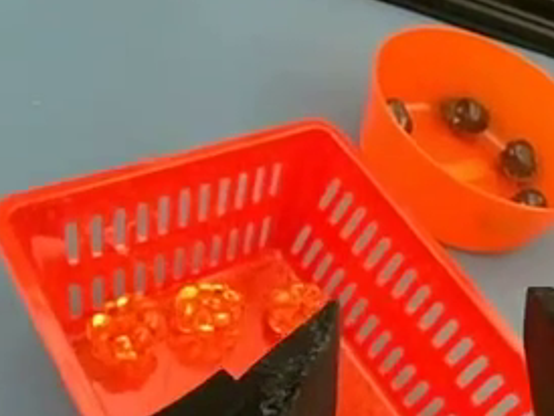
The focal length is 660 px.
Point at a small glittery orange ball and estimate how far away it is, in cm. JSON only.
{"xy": [296, 301], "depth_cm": 23.4}
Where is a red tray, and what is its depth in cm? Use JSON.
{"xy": [251, 209], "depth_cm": 22.9}
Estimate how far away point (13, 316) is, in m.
0.202
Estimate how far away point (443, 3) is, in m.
0.415
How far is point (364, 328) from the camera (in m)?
0.231
